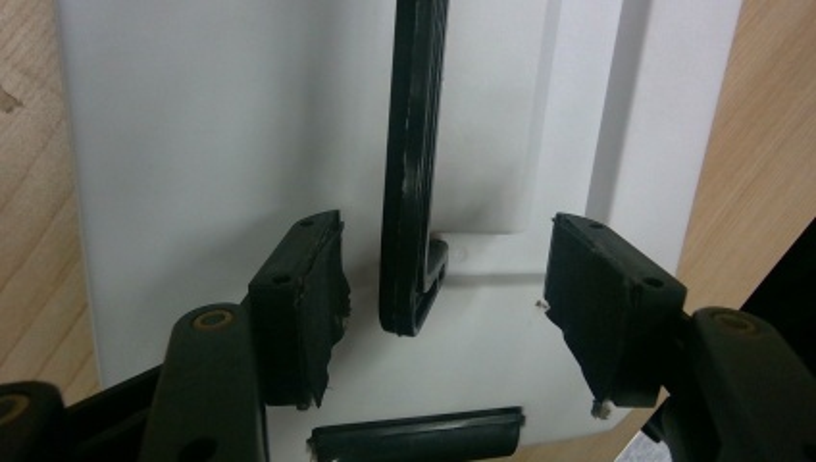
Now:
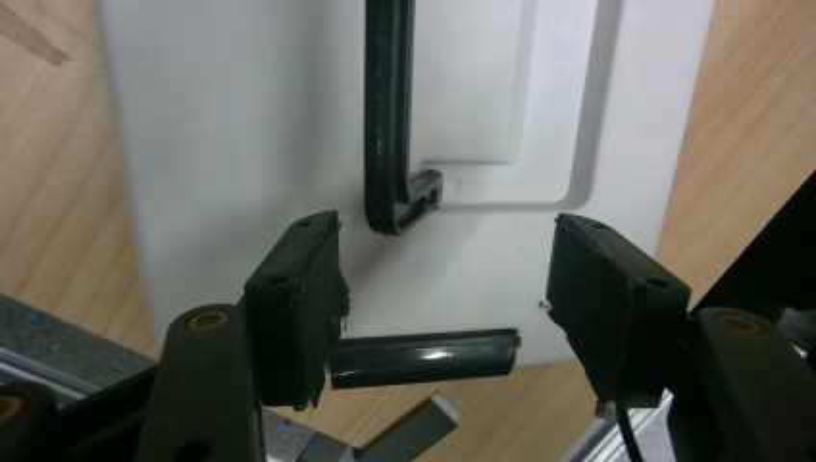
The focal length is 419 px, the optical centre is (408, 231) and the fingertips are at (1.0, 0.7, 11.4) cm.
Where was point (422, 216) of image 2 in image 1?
[433, 299]
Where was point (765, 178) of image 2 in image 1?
[757, 240]
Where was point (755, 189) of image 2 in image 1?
[748, 251]
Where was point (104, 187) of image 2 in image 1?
[58, 249]
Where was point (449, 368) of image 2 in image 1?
[446, 452]
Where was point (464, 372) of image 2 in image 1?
[463, 455]
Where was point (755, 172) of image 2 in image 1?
[748, 234]
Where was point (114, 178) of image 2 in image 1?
[71, 238]
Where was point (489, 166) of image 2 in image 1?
[498, 236]
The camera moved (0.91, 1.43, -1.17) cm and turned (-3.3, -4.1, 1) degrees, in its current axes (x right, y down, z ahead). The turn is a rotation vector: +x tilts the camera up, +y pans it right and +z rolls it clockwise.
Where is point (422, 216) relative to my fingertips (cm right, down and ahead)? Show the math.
Match in image 1: (433, 299)
Lens distortion: small
Corrected for the turn = (433, 299) rotated by (3.3, 4.1, -1) degrees = (464, 274)
Shift in y = 274 − 216 = 58 px
Pixels from centre = 274 − 231 = 43 px
Depth = (focal length × move down − pixels from centre × move ahead) ÷ shift = (419 × 1.43 − 43 × (-1.17)) ÷ 58 = (599.17 − (-50.31)) ÷ 58 = 649.48 ÷ 58 = 11.2 cm
Right of the camera = (x − centre x) × depth ÷ focal length = (422 − 408) × 11.2 ÷ 419 = 0.4 cm
Down from the camera = (y − centre y) × depth ÷ focal length = (216 − 231) × 11.2 ÷ 419 = -0.4 cm
Offset = (right, down, depth) − fingertips = (0.4, -0.4, 11.2) − (1.0, 0.7, 11.4) = (-0.6, -1.1, -0.2) cm
Between the fingers? maybe
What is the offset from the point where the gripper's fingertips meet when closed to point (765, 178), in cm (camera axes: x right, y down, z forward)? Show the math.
Match in image 1: (757, 240)
Lens distortion: small
Corrected for the turn = (757, 240) rotated by (3.3, 4.1, -1) degrees = (811, 209)
Shift in x = 811 − 765 = 46 px
Pixels from centre = 811 − 408 = 403 px
Depth = (focal length × move right − pixels from centre × move ahead) ÷ shift = (419 × 0.91 − 403 × (-1.17)) ÷ 46 = (381.29 − (-471.51)) ÷ 46 = 852.8 ÷ 46 = 18.5 cm
Right of the camera = (x − centre x) × depth ÷ focal length = (765 − 408) × 18.5 ÷ 419 = 15.8 cm
Down from the camera = (y − centre y) × depth ÷ focal length = (178 − 231) × 18.5 ÷ 419 = -2.3 cm
Offset = (right, down, depth) − fingertips = (15.8, -2.3, 18.5) − (1.0, 0.7, 11.4) = (14.8, -3.0, 7.1) cm
Between the fingers? no
